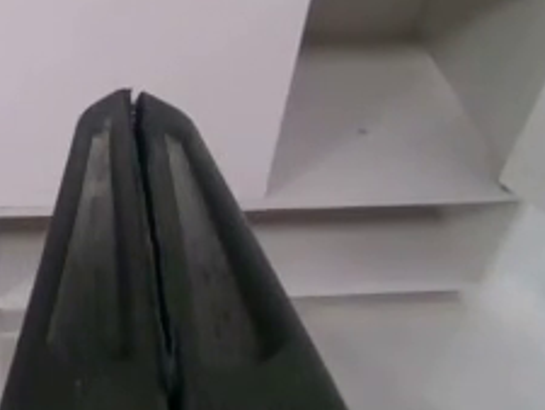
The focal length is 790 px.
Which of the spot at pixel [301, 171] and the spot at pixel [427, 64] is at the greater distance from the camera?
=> The spot at pixel [427, 64]
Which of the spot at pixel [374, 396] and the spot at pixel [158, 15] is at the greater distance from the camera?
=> The spot at pixel [374, 396]
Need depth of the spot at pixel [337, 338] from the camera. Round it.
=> 29 in
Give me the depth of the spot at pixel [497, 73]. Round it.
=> 28 in
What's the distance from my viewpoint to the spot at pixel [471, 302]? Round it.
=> 31 in
